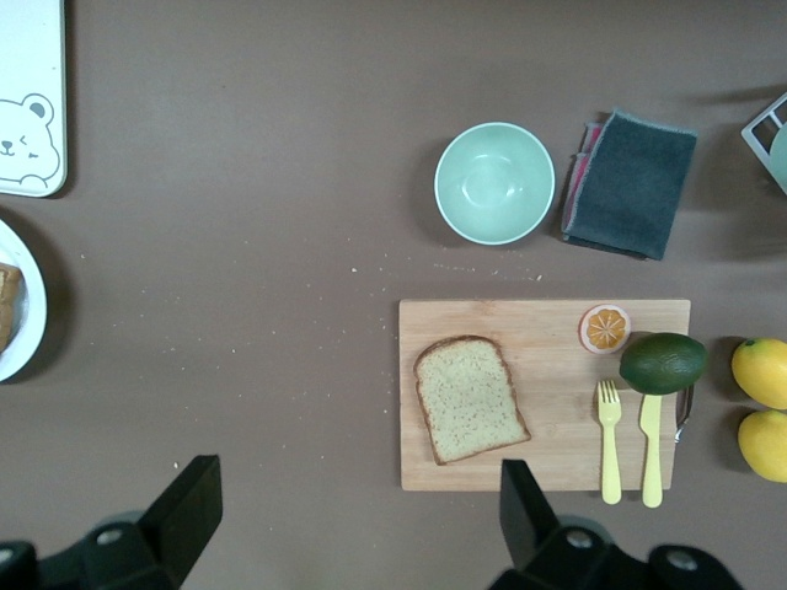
<question>sideways move needed to align with the wooden cutting board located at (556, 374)? Use cm. Roughly is fine. Tell me briefly.</question>
<answer>Around 20 cm to the right.</answer>
<question>sideways move needed to align with the green fruit located at (662, 363)? Use cm. Roughly is fine. Tell me briefly.</question>
<answer>Around 29 cm to the right.</answer>
<question>sideways move needed to align with the orange slice? Use cm. Roughly is fine. Tell me briefly.</question>
<answer>Around 25 cm to the right.</answer>
<question>How far ahead along the tool axis is the green fruit located at (662, 363) from the TCP? Use cm. Roughly is fine. Tell me briefly.</question>
<answer>The green fruit located at (662, 363) is 32 cm ahead.</answer>
<question>How far in front of the tool tip does the wooden cutting board sit along the approach axis, ignoring sideways offset? Use cm. Roughly is fine. Tell me briefly.</question>
<answer>Something like 38 cm.</answer>
